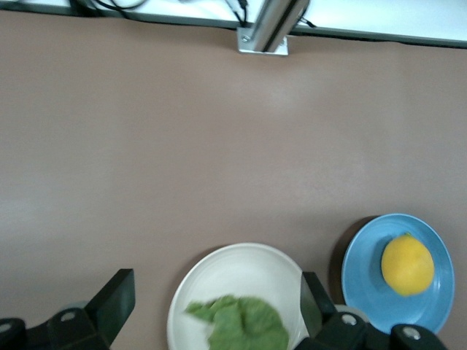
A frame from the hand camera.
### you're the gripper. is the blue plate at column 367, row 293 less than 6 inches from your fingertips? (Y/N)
N.

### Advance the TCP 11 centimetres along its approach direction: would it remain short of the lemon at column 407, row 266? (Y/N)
Y.

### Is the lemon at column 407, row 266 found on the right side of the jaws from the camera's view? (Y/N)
Y.

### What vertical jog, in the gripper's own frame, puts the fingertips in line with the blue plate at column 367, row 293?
Down: 5.3 inches.

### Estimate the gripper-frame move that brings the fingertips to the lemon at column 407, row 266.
Right: 10.1 inches / down: 3.3 inches / forward: 9.1 inches.

